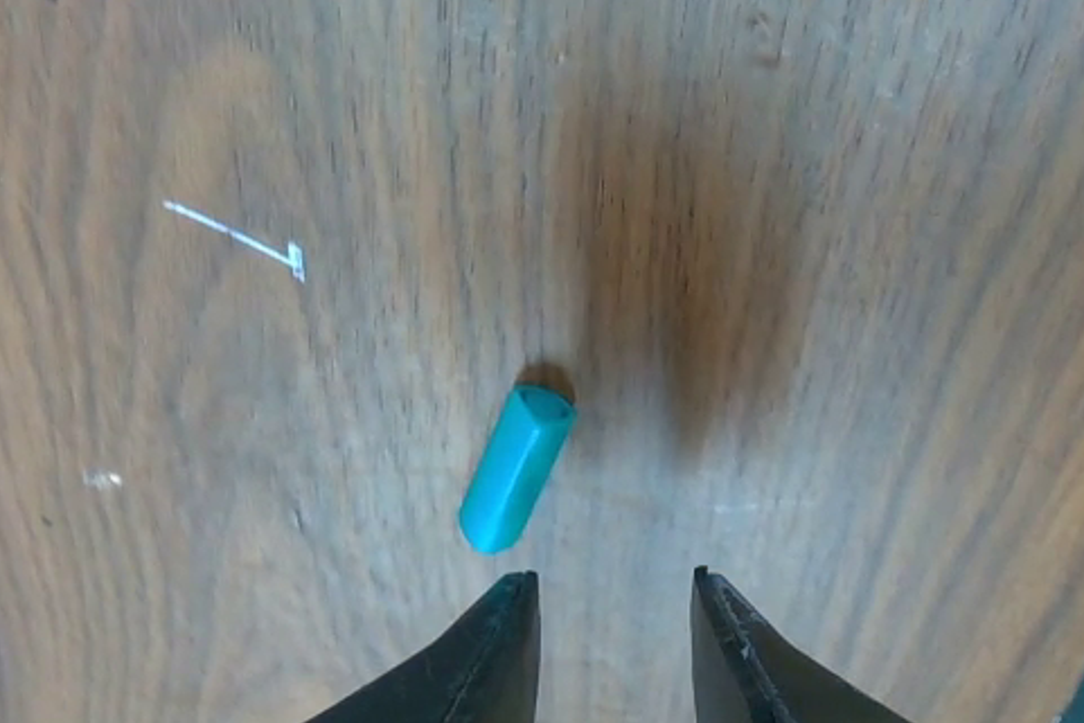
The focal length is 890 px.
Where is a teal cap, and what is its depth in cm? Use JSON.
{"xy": [537, 420], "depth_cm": 15.0}
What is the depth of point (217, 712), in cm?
20.8
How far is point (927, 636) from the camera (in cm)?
18.4
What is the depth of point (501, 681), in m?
0.104
